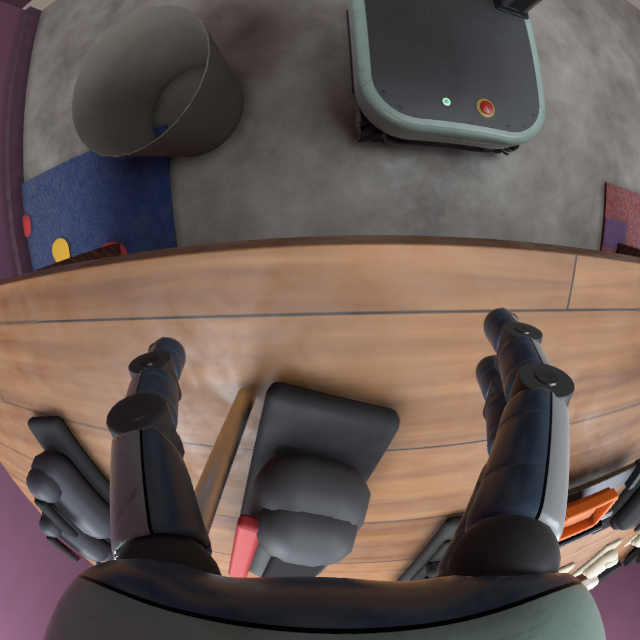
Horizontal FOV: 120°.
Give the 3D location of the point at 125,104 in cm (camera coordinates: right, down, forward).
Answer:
(-56.1, -62.2, 60.4)

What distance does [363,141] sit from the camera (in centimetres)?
73.1

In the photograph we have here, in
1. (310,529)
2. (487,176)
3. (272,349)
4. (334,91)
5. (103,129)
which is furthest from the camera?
(487,176)

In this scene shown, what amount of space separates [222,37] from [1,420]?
1170 millimetres

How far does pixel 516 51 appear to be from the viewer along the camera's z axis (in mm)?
427

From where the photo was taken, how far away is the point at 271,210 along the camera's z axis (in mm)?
873

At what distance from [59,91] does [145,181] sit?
2.313ft

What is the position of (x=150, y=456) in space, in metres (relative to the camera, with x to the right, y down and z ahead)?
(-0.040, 0.032, 0.060)

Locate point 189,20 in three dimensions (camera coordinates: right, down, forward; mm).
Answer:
(-295, -677, 409)

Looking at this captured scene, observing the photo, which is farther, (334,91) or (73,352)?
(334,91)

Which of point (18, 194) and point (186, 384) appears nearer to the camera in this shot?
point (186, 384)

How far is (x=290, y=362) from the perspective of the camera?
0.236 metres

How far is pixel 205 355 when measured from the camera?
9.36 inches

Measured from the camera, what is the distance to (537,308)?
0.208 meters

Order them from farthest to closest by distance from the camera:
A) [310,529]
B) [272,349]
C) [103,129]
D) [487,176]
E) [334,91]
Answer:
[487,176] > [334,91] > [103,129] > [272,349] > [310,529]

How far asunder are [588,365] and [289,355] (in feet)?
0.980

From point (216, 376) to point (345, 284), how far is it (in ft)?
0.432

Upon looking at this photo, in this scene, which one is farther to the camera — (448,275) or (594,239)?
(594,239)

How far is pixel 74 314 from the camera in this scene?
23.1cm

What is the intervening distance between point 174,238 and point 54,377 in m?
0.730

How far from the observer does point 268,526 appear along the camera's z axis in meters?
0.177

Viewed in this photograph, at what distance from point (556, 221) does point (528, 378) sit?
114.1cm

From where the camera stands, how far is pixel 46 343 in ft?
0.811
